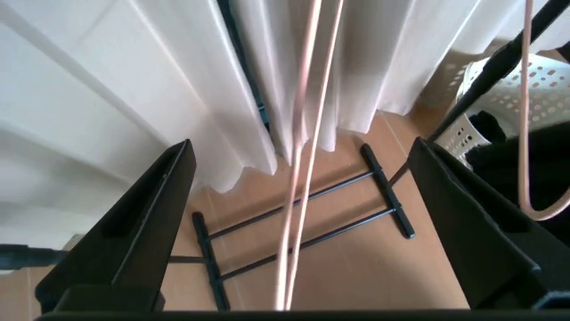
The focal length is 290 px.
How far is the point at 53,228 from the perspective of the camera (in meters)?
1.014

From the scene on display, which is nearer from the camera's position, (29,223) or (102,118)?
(102,118)

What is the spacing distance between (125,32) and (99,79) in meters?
0.090

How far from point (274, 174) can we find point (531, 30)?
96.3cm

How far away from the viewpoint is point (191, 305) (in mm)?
1094

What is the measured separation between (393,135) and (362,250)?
0.496 meters

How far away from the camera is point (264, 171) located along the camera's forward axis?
1.188 metres

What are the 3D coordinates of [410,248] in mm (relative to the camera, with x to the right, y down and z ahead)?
(478, 329, 1077)

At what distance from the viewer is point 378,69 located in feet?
2.685

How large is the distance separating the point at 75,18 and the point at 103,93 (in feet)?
0.575

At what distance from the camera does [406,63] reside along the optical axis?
945 millimetres

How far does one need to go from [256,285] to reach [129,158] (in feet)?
2.128

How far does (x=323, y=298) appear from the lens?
1055 mm

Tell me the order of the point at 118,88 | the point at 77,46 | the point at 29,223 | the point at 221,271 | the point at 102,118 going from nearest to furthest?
1. the point at 77,46
2. the point at 118,88
3. the point at 102,118
4. the point at 29,223
5. the point at 221,271

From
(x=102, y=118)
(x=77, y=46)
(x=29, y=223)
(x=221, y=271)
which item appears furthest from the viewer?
(x=221, y=271)

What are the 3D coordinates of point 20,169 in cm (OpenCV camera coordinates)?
(-63.0, 2.4, 69.5)

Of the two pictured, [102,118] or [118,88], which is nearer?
[118,88]

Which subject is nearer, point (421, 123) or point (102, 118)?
point (102, 118)

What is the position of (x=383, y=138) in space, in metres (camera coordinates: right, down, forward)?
(0.430, -0.091, 1.230)

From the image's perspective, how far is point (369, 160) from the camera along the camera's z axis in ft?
3.872

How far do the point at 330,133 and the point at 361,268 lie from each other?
515 millimetres

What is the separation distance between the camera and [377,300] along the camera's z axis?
40.65 inches

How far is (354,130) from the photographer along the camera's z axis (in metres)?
1.210
